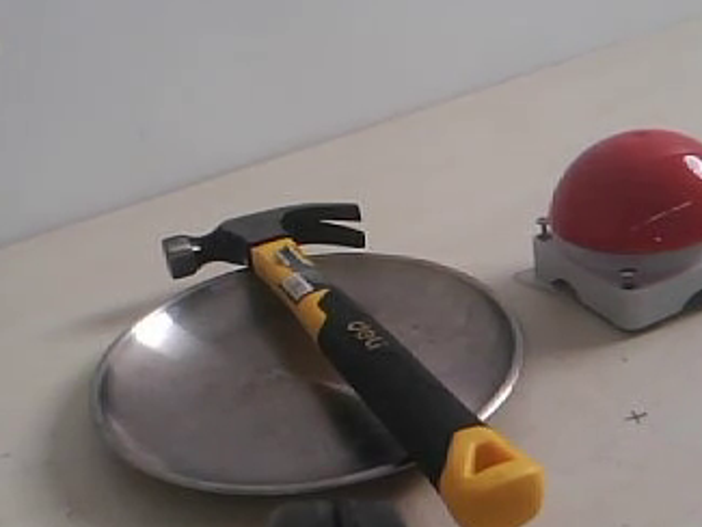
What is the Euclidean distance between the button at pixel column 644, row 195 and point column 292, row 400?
Best guess: 193 millimetres.
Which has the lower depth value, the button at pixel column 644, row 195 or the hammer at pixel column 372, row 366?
The hammer is closer to the camera.
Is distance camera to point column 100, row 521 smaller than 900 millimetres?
yes
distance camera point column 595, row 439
Roughly 449 millimetres.
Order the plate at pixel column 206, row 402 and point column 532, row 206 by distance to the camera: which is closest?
The plate at pixel column 206, row 402, I think.
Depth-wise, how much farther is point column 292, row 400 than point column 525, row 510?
Roughly 135 millimetres farther from the camera.
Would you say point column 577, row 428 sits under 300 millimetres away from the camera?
no
